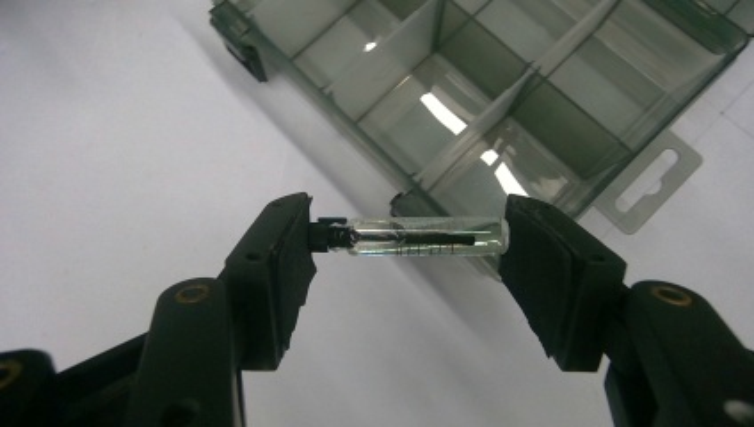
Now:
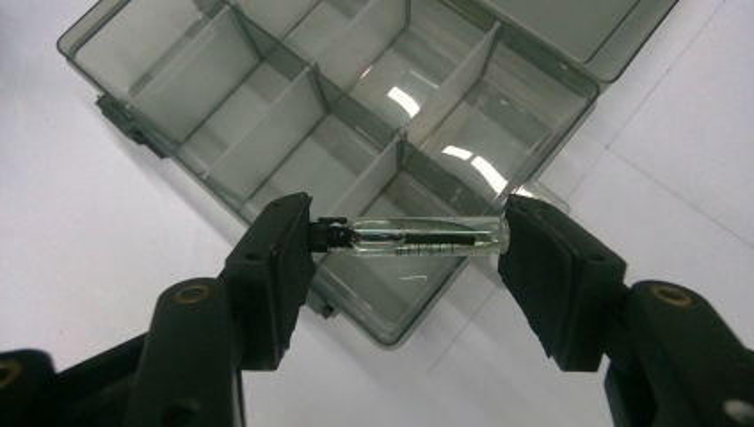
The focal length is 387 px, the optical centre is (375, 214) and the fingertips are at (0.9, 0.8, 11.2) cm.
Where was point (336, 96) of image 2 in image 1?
[449, 34]
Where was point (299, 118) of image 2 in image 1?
[408, 53]
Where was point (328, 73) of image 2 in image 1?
[448, 7]
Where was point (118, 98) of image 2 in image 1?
[238, 5]
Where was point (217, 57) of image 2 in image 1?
out of view
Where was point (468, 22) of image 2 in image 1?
out of view
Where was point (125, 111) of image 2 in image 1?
[242, 20]
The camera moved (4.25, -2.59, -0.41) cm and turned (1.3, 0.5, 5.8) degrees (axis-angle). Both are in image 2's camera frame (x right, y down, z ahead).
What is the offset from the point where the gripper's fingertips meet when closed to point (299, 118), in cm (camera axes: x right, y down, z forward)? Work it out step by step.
In image 1: (408, 53)
Lens distortion: small
Without the rotation = (408, 53) rotated by (-1.3, -0.5, -5.8) degrees = (388, 61)
Disparity in x = 388 - 299 = 89 px
Pixels from centre = 388 - 375 = 13 px
Depth = (focal length × move right - pixels from centre × move ahead) / disparity = (387 × 4.25 - 13 × (-0.41)) / 89 = (1644.75 - (-5.33)) / 89 = 1650.08 / 89 = 18.5 cm
Right of the camera = (x - centre x) × depth / focal length = (299 - 375) × 18.5 / 387 = -3.6 cm
Down from the camera = (y - centre y) × depth / focal length = (118 - 214) × 18.5 / 387 = -4.6 cm
From the fingertips = (right, down, depth) - fingertips = (-3.6, -4.6, 18.5) - (0.9, 0.8, 11.2) = (-4.5, -5.4, 7.3) cm
Between the fingers? no
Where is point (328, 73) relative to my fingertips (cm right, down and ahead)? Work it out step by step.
In image 1: (448, 7)
Lens distortion: small
Without the rotation = (448, 7) rotated by (-1.3, -0.5, -5.8) degrees = (423, 12)
Disparity in x = 423 - 328 = 95 px
Pixels from centre = 423 - 375 = 48 px
Depth = (focal length × move right - pixels from centre × move ahead) / disparity = (387 × 4.25 - 48 × (-0.41)) / 95 = (1644.75 - (-19.68)) / 95 = 1664.43 / 95 = 17.5 cm
Right of the camera = (x - centre x) × depth / focal length = (328 - 375) × 17.5 / 387 = -2.1 cm
Down from the camera = (y - centre y) × depth / focal length = (73 - 214) × 17.5 / 387 = -6.4 cm
From the fingertips = (right, down, depth) - fingertips = (-2.1, -6.4, 17.5) - (0.9, 0.8, 11.2) = (-3.0, -7.2, 6.3) cm
Between the fingers? no
